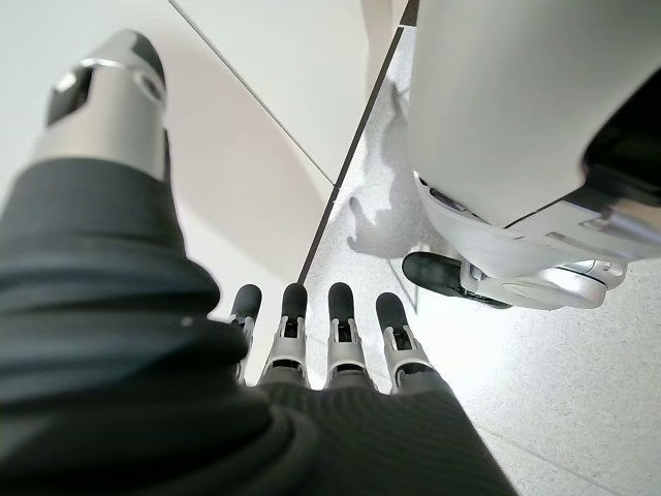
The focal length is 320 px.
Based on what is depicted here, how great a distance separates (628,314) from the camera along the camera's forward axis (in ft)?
1.813

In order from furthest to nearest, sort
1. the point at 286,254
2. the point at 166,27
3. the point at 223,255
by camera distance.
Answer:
the point at 286,254 → the point at 223,255 → the point at 166,27

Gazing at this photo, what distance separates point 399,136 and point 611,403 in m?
0.585

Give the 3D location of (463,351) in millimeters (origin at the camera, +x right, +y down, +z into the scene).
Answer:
(286, 228, 611)

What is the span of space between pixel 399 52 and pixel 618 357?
2.288 feet

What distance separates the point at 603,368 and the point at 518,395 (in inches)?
5.42

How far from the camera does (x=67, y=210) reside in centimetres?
5.2

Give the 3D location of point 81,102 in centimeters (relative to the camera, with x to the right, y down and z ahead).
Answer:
(-4.2, -2.3, 6.2)

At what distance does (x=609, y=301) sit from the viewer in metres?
0.564

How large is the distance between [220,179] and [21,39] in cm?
18.1

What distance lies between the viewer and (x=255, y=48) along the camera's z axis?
0.326 meters

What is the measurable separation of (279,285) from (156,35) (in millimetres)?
397

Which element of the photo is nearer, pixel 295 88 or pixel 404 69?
pixel 295 88

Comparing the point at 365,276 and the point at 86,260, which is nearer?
the point at 86,260

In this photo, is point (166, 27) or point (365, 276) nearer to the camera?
point (166, 27)

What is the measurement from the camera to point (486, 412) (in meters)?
0.586

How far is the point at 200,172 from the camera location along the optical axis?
1.028ft

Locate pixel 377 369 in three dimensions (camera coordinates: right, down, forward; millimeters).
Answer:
(133, 270, 629)

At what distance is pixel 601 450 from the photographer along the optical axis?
53.0 cm

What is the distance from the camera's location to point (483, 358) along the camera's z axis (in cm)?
60.1

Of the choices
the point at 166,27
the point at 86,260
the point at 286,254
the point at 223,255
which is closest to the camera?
the point at 86,260

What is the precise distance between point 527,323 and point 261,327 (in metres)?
0.469

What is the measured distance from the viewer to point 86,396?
46 millimetres
